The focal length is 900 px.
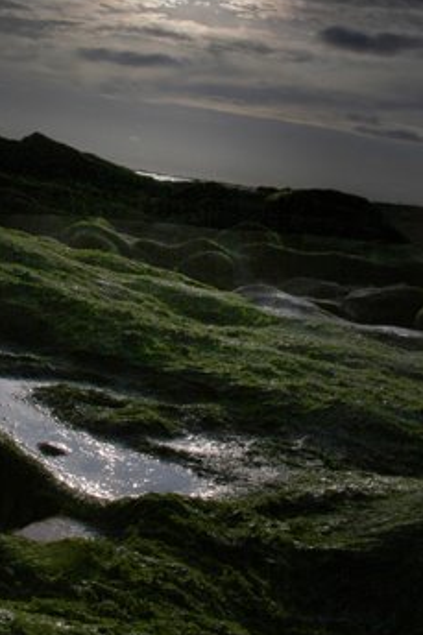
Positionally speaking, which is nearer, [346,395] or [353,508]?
[353,508]

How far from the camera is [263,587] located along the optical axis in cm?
485

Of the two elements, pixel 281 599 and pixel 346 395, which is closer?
pixel 281 599

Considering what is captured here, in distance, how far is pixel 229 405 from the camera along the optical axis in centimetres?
874

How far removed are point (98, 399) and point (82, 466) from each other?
1.64 meters

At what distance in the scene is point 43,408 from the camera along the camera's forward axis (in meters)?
7.92

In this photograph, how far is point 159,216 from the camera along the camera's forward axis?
31.1 m

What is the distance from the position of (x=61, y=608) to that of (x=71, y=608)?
43 mm

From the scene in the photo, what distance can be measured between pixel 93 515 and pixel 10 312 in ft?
16.5

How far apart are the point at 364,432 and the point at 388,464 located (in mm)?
488

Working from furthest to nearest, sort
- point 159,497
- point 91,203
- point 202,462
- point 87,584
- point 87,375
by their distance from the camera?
point 91,203 > point 87,375 > point 202,462 > point 159,497 > point 87,584

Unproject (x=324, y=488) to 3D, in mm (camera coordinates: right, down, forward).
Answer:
(698, 1058, 5953)

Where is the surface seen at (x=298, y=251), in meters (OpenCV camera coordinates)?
(2.31, -1.77, 24.32)

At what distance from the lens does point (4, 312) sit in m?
10.2

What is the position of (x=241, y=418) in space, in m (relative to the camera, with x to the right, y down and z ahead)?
(0.26, 0.90, 8.46)

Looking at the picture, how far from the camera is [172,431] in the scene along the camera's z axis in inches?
309

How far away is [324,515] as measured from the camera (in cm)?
559

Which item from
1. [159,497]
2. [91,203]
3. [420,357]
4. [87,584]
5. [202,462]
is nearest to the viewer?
[87,584]

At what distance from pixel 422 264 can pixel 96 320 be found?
52.2ft

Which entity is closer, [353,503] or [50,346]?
[353,503]

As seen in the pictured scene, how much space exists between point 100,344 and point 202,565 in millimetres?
5039

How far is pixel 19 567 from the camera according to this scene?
4.41 meters

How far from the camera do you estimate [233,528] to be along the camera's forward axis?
5.33m
